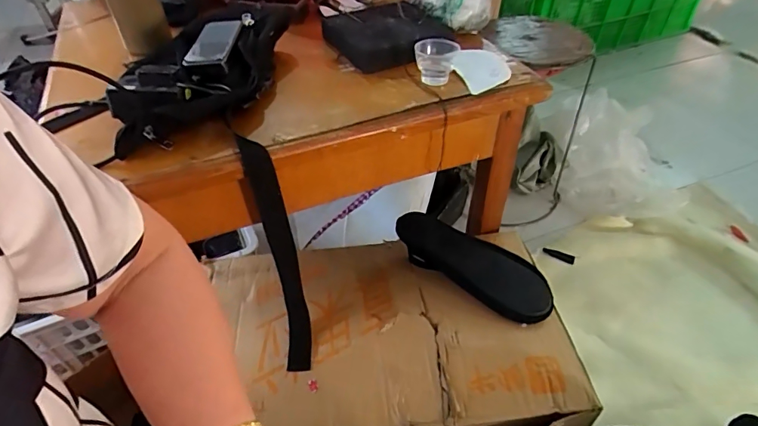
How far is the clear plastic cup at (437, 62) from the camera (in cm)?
56.3
